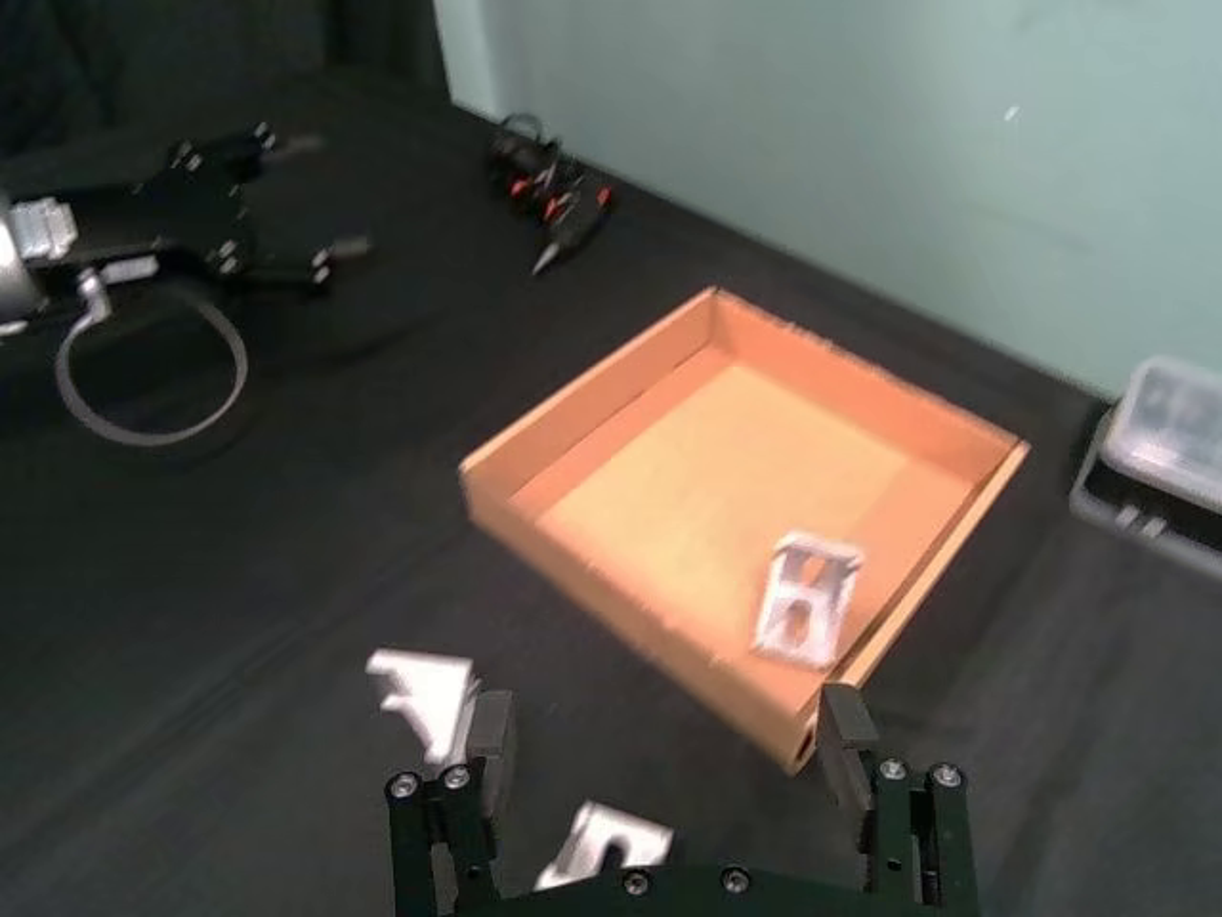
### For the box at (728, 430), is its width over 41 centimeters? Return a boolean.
false

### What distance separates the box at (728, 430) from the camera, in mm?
436 millimeters

